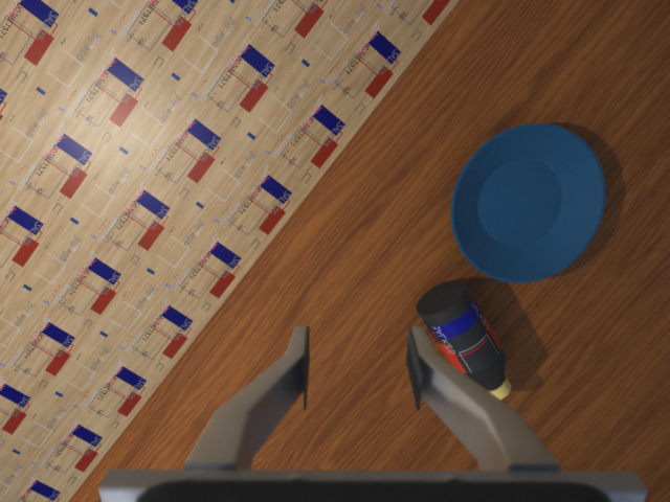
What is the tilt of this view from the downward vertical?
around 16°
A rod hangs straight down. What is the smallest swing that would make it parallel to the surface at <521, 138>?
around 57°
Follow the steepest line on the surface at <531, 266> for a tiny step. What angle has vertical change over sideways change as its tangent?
around 33°
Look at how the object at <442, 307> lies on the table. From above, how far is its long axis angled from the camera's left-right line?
around 57°
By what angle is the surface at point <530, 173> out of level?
around 0°
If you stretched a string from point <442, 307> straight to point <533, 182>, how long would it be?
around 6.5 inches
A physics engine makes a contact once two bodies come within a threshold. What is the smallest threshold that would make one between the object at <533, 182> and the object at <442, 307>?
around 0.8 inches
